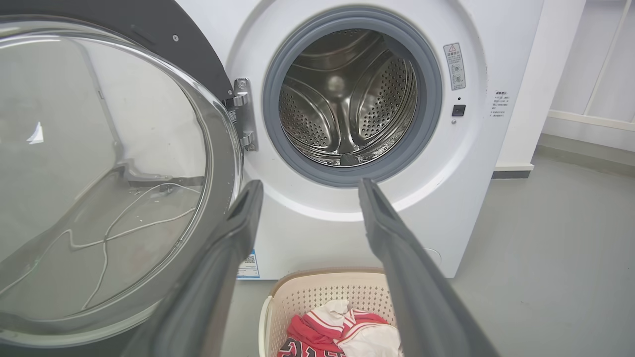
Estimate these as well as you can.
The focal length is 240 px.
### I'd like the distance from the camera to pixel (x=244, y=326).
The distance from the camera to pixel (x=244, y=326) is 58.5 centimeters.

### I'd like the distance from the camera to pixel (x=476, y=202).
The distance from the camera to pixel (x=476, y=202) is 53.6 centimeters.

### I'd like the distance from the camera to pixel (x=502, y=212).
The distance from the camera to pixel (x=502, y=212) is 95.1 centimeters.

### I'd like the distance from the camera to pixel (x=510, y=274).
The distance from the camera to pixel (x=510, y=274) is 69.1 centimeters.

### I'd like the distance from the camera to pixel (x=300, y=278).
The distance from the camera to pixel (x=300, y=278) is 53.6 centimeters.

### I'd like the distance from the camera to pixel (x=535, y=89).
The distance from the camera to pixel (x=535, y=89) is 98.7 centimeters.

